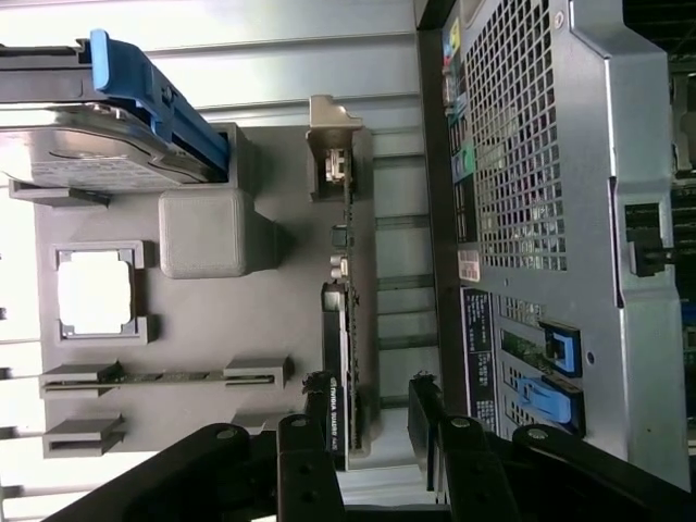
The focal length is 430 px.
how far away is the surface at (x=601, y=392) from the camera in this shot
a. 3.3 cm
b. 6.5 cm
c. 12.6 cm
c

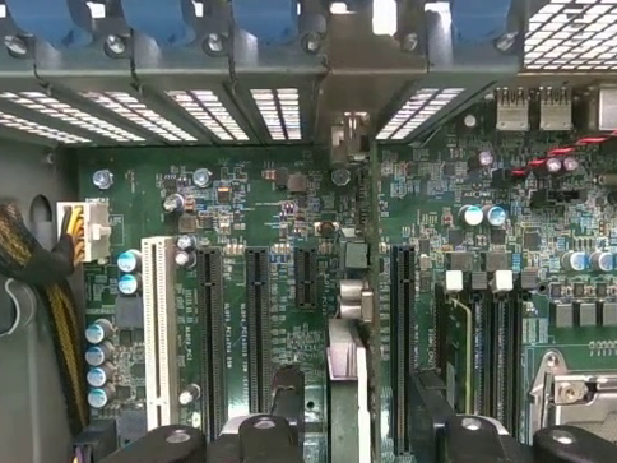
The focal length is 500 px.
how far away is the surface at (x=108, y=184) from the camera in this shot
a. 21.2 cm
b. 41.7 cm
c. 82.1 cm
a

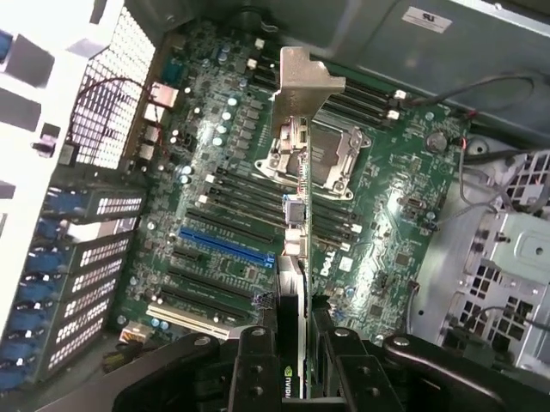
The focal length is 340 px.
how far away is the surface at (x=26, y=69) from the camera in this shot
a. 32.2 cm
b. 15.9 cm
a

